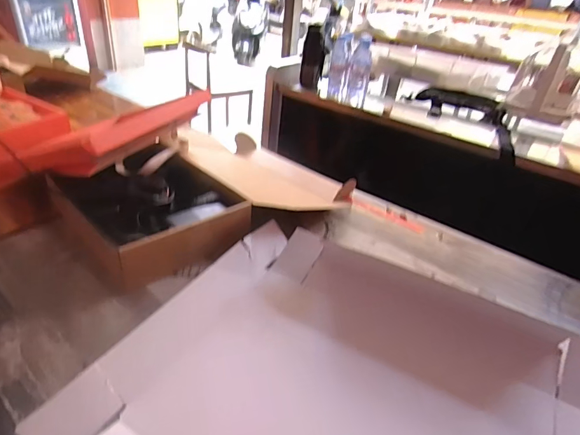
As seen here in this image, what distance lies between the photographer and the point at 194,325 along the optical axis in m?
0.548

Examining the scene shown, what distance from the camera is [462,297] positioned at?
22.81 inches

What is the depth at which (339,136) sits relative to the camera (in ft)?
7.345

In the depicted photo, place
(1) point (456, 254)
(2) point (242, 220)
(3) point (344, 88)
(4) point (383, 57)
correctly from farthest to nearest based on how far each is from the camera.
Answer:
(4) point (383, 57) > (3) point (344, 88) > (1) point (456, 254) > (2) point (242, 220)

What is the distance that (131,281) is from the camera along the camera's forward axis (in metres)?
0.615

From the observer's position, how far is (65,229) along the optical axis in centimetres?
75.4

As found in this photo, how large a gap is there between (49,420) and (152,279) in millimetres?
260

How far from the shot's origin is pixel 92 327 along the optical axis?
0.560 meters

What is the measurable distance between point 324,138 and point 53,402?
211.8cm

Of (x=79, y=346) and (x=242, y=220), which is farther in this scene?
(x=242, y=220)

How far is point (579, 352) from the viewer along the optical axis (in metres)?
0.551

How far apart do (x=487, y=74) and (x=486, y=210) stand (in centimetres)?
57.1

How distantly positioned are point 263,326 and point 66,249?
0.399 meters

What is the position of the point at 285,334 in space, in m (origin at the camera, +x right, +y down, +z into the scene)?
(-0.008, 0.172, 0.587)

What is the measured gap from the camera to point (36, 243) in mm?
711

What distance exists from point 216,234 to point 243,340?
8.50 inches

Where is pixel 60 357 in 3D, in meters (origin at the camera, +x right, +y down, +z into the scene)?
(-0.310, 0.188, 0.514)

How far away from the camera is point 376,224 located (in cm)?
84.0

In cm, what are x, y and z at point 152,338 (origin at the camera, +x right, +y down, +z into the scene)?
(-18.4, 16.1, 51.8)

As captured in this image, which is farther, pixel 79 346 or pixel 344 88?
pixel 344 88

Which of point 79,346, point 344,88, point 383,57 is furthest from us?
point 383,57

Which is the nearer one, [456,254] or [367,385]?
[367,385]

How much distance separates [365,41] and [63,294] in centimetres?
116.6
